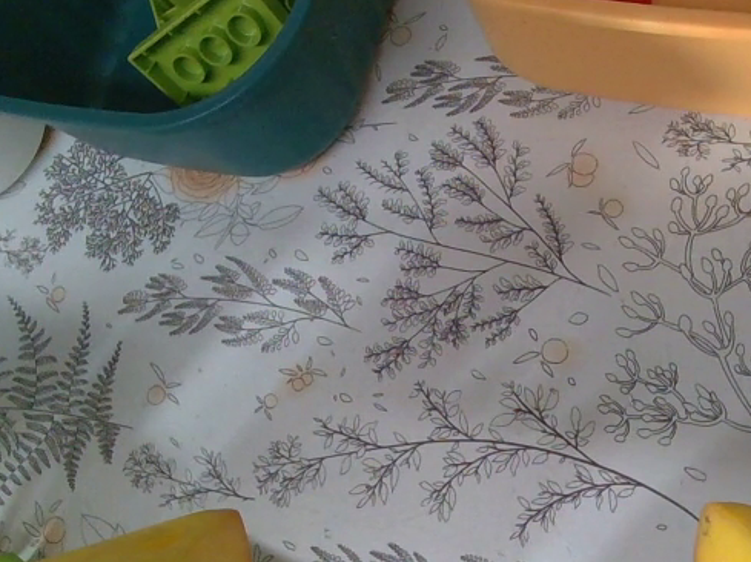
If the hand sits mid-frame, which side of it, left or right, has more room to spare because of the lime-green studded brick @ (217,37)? right
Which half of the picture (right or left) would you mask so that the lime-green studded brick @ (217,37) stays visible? right
